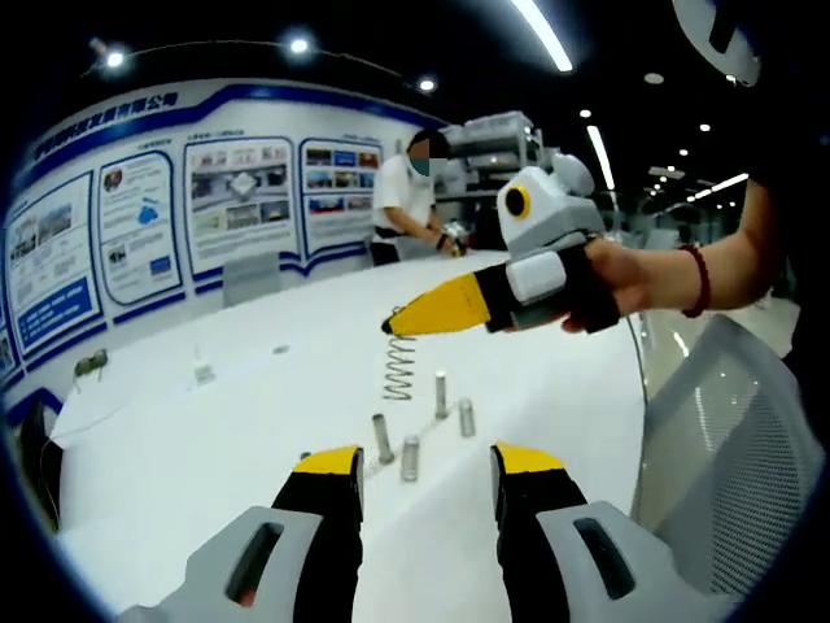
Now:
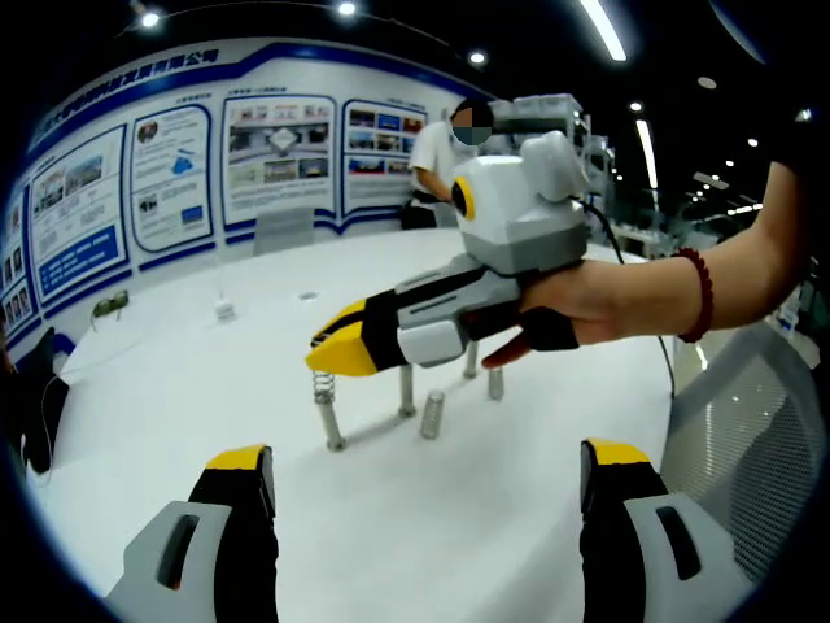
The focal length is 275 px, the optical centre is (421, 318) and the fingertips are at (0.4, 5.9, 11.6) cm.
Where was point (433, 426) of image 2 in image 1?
[413, 469]
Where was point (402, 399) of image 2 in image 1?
[380, 447]
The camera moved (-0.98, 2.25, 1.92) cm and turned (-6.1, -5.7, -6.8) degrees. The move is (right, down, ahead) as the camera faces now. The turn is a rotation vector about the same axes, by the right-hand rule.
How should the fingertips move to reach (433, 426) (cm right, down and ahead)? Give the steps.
Same point in image 1: (413, 469)
Lens distortion: too large to triangulate
Estimated depth ~ 22.6 cm
Right of the camera ~ 1.1 cm
Down from the camera ~ 9.4 cm
Offset = (right, down, depth) - fingertips = (1.1, 9.4, 22.6) - (0.4, 5.9, 11.6) = (0.7, 3.5, 11.0) cm
Is that point where the fingertips would close? no
